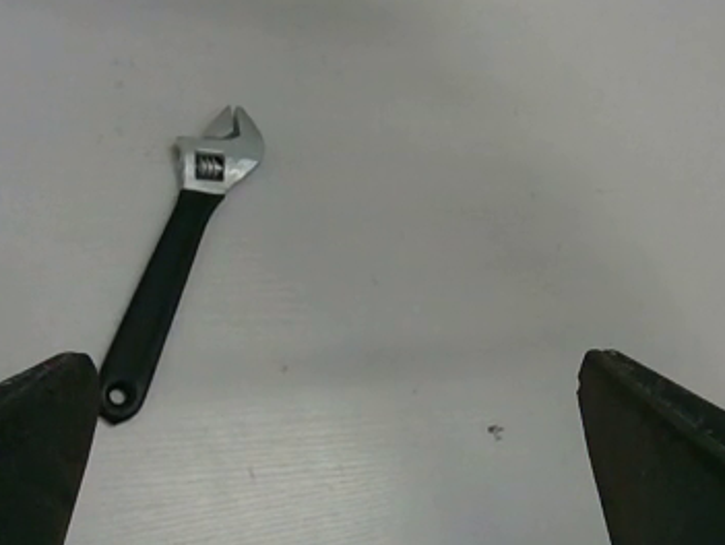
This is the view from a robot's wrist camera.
depth reading for point x=197, y=331 - 41 cm
depth reading for point x=310, y=174 - 47 cm
depth reading for point x=13, y=226 - 39 cm
depth reading for point x=624, y=411 - 12 cm
